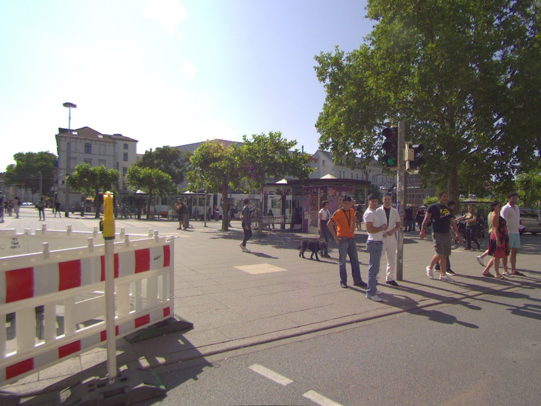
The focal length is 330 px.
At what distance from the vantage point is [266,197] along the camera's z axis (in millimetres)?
39729

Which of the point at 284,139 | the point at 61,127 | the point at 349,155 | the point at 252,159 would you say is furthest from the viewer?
the point at 61,127

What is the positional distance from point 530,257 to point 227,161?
39.1 ft

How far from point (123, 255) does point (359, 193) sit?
163 ft

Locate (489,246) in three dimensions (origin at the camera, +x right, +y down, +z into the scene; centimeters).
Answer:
(500, 95, 760)

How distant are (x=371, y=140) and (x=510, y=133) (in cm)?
1164

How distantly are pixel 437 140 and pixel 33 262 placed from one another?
20.6 meters

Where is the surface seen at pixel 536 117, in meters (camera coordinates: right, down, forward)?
(12.84, -3.95, 16.07)

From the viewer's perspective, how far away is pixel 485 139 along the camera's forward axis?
67.3 ft

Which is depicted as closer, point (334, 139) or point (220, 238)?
point (220, 238)

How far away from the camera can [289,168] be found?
47.9 ft

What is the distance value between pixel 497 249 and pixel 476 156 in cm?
1580

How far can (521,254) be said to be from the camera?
11251mm

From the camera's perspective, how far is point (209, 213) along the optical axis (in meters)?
40.0

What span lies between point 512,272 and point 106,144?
86.4 metres

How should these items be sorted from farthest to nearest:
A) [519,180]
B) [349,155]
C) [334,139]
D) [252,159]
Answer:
1. [519,180]
2. [349,155]
3. [334,139]
4. [252,159]

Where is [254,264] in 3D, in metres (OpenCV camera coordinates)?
(-0.39, 1.47, 8.34)

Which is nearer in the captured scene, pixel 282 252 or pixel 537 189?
pixel 282 252

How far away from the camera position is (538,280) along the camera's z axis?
23.7 ft

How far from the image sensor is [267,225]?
20777 millimetres

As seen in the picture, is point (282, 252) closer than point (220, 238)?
Yes

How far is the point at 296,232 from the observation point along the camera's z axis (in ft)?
57.4

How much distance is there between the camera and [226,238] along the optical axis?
568 inches
